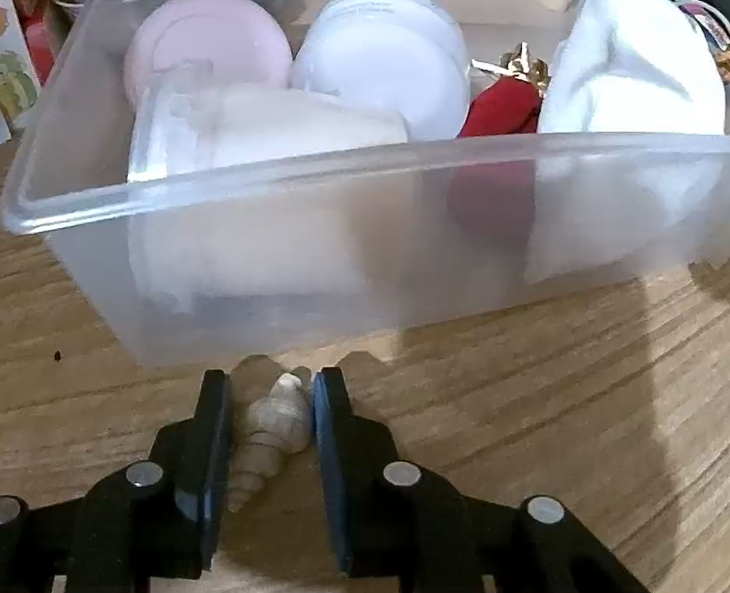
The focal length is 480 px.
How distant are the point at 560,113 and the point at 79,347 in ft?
0.550

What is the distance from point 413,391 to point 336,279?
4.6 cm

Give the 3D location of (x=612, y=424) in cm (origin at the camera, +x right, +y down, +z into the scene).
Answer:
(8.2, 4.2, 13.6)

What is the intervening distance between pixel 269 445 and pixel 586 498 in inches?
3.72

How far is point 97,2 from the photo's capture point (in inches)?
4.54

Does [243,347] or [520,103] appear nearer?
[243,347]

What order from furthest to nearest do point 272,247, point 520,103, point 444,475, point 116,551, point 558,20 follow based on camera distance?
point 558,20 > point 520,103 > point 444,475 > point 272,247 > point 116,551

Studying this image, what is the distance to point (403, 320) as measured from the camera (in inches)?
5.57

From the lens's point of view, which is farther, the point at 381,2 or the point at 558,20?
the point at 558,20

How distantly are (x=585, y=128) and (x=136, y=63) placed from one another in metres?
0.148

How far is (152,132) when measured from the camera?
0.087 m

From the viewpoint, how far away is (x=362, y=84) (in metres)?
0.150

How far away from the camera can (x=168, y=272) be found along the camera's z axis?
92 mm

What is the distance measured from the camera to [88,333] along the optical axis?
0.131 metres

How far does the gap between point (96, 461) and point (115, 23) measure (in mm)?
149

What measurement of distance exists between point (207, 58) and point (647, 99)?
0.458 ft

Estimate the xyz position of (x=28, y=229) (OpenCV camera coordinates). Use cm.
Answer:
(-5.6, -1.1, 6.5)

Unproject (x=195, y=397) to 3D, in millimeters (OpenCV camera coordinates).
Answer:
(-47, 29, 126)

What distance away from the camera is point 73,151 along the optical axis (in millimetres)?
89

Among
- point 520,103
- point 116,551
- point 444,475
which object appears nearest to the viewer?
point 116,551

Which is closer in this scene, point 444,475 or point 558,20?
point 444,475

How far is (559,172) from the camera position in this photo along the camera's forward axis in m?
0.093

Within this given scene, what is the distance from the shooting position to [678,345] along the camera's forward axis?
0.155 m
